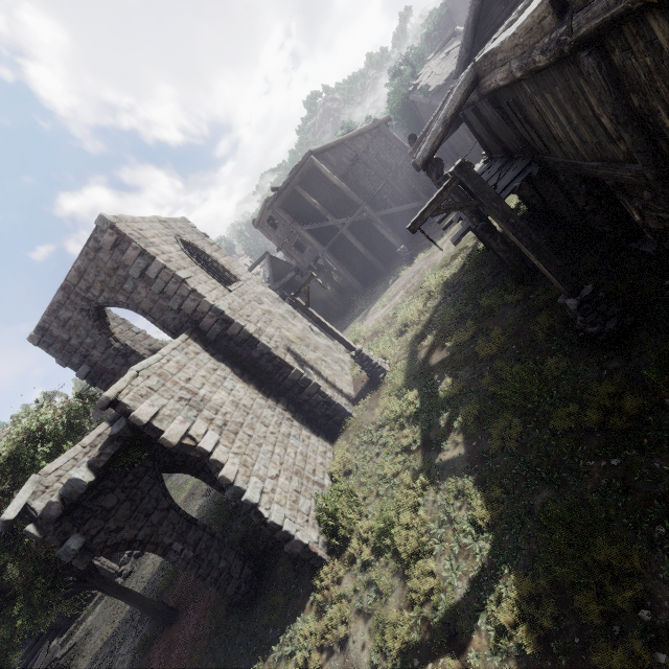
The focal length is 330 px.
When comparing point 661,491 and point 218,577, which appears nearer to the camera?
point 661,491

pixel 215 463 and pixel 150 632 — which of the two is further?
pixel 150 632

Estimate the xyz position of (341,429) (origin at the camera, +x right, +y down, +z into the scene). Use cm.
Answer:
(27, 375, 1324)

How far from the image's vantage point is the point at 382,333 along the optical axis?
57.7ft

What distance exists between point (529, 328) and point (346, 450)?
7.11 m

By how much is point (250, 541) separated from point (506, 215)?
13118 mm

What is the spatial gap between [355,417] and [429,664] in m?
7.97

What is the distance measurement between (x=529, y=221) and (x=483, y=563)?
13.0m

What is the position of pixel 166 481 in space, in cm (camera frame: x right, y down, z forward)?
(-1560, 1366, 3111)

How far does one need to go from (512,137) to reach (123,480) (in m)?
15.1

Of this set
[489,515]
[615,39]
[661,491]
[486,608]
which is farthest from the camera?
[489,515]

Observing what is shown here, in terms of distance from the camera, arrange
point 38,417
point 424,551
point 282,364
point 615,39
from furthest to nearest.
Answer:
1. point 282,364
2. point 38,417
3. point 424,551
4. point 615,39

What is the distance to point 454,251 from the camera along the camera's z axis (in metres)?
18.0

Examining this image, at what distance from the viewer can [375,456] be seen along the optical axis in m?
10.8

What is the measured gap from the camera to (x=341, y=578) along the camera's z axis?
8.25 m

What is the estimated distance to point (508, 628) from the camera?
4918 mm

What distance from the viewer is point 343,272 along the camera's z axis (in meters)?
27.3

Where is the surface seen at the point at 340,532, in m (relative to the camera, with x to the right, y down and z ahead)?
(0.15, 5.30, 8.95)

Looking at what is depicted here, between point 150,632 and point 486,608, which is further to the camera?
point 150,632

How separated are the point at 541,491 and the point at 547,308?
5244 mm

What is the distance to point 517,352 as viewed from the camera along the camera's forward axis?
8.85 m

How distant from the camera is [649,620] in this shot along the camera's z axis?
3.96 m

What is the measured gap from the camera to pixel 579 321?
6.89m
